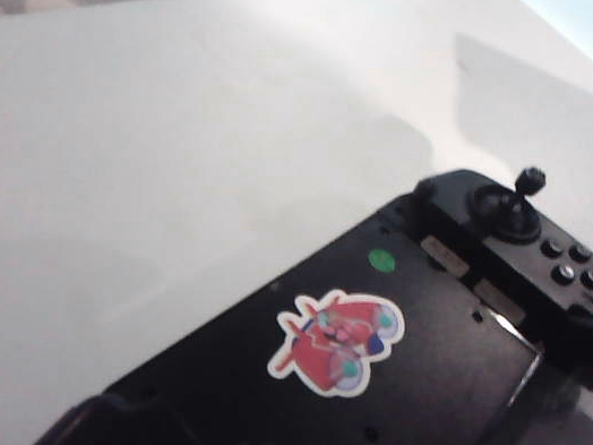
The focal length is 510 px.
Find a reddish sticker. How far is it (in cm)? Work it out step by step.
Location: (342, 332)
Edge pixels: (287, 333), (390, 354)
Size in pixels = √((390 − 287)² + (354 − 333)²) = 105 px
True size ≈ 3.4 cm
Distance = focal length × true size ÷ size in pixels = 510 × 3.4 ÷ 105 = 16.5 cm
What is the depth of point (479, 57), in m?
0.36
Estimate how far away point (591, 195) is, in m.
0.32
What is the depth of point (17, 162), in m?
0.19
